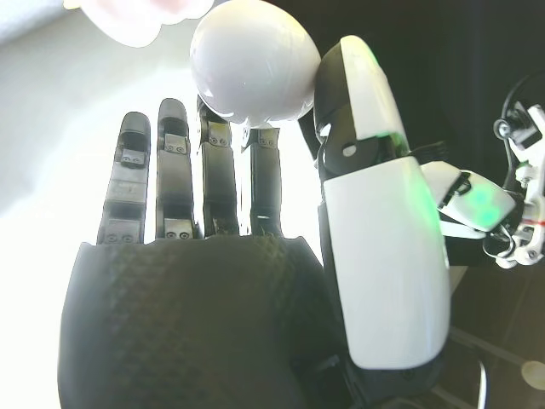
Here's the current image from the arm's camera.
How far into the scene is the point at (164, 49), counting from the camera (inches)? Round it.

12

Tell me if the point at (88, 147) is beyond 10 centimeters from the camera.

Yes

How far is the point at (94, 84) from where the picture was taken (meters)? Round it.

0.28

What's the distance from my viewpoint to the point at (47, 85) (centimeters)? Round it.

25

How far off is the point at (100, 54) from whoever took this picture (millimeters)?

273

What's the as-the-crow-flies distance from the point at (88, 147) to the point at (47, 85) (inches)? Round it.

3

